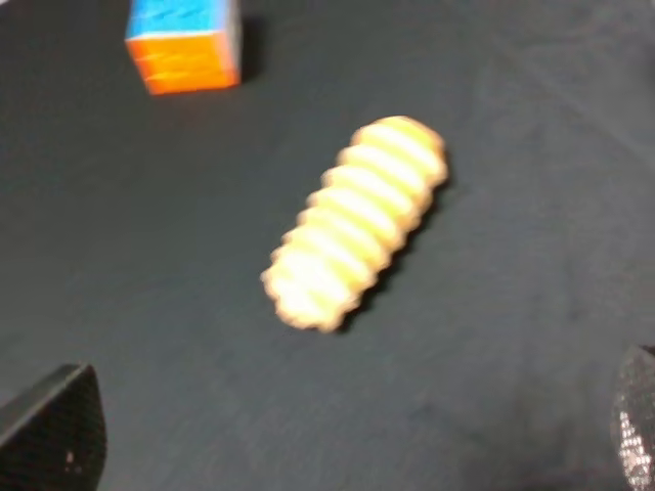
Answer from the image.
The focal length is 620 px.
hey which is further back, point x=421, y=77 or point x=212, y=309 Point x=421, y=77.
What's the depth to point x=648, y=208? 405 mm.
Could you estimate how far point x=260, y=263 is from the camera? 406 mm.
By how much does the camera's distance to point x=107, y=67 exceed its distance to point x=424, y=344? 103 mm.
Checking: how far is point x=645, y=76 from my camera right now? 447 mm.
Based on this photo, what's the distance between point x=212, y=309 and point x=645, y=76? 343 mm.
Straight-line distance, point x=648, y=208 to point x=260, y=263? 253 mm.
